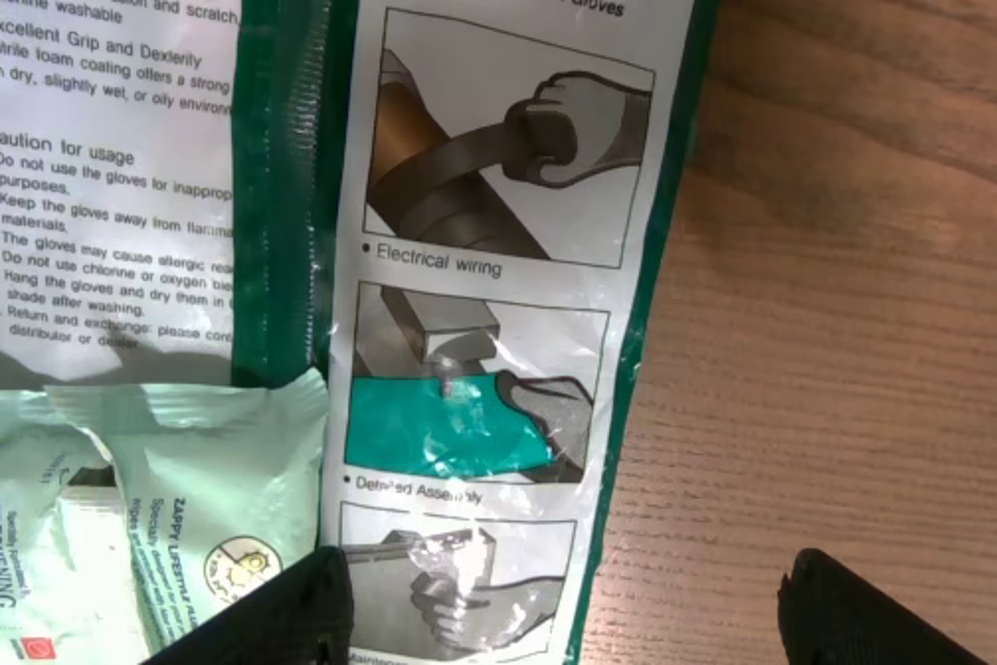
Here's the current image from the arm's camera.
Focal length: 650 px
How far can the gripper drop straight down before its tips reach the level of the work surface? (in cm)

Around 5.7 centimetres.

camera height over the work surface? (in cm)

Around 13.8 centimetres.

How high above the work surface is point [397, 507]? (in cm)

Around 1.6 centimetres.

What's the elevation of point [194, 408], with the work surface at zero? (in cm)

Around 2.1 centimetres.

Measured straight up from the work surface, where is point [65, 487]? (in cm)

Around 3.1 centimetres.

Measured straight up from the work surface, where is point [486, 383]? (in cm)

Around 1.5 centimetres.

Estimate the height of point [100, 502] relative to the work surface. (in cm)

Around 3.2 centimetres.

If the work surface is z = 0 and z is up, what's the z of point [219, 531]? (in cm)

Around 3.4 centimetres.

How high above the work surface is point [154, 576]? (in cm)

Around 3.5 centimetres.

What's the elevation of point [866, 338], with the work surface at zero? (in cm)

Around 0.0 centimetres.

